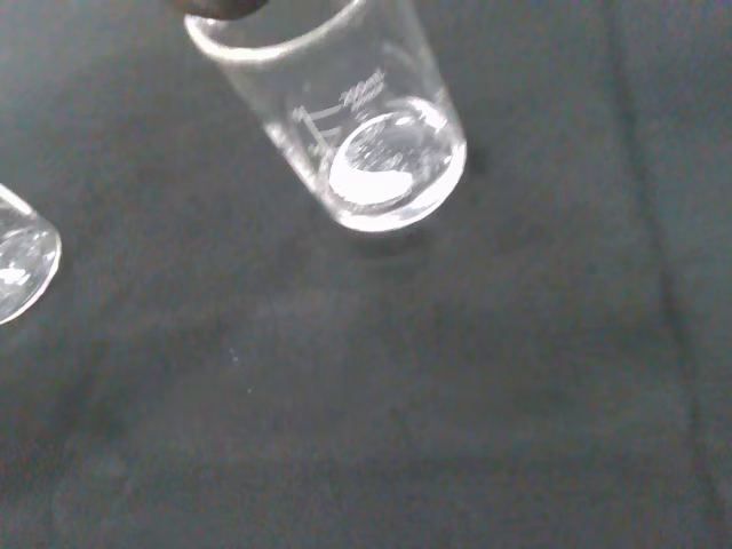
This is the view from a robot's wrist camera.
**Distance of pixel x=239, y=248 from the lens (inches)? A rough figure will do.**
I'd estimate 12 inches.

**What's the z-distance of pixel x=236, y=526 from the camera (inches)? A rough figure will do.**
Close to 9 inches.

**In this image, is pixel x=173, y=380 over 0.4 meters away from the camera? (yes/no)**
no

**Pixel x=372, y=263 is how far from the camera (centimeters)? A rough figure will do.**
Pixel x=372, y=263 sits about 27 centimeters away.

